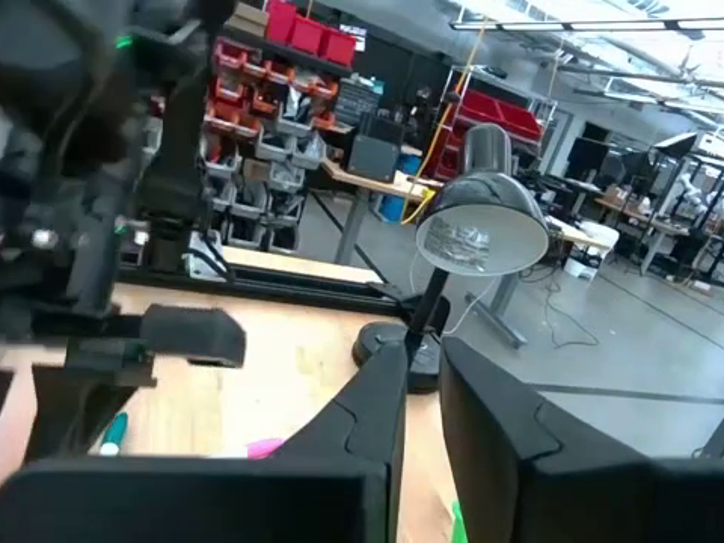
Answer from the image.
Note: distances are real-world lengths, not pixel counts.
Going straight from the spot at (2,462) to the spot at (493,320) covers 3.042 m.
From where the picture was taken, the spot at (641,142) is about 5.462 m away.
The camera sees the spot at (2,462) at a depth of 0.346 m.
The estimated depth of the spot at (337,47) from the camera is 2.118 m.
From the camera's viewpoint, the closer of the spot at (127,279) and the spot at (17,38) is the spot at (17,38).
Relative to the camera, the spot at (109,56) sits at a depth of 0.176 m.
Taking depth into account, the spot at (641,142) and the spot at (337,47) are 4.725 m apart.
